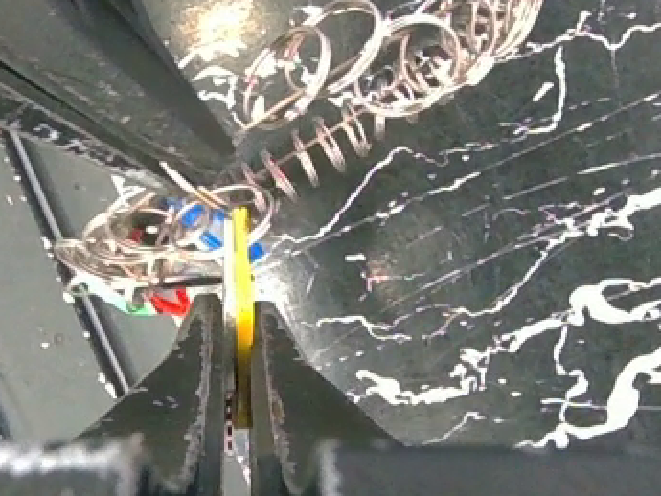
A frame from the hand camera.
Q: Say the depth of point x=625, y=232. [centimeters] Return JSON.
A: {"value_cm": 35.5}
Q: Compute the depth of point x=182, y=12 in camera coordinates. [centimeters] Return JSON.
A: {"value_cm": 35.2}
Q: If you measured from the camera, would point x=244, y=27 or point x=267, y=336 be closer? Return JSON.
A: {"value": "point x=267, y=336"}
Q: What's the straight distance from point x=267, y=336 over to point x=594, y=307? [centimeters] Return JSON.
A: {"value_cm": 27.3}
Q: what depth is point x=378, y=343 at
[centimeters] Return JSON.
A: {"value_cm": 35.8}
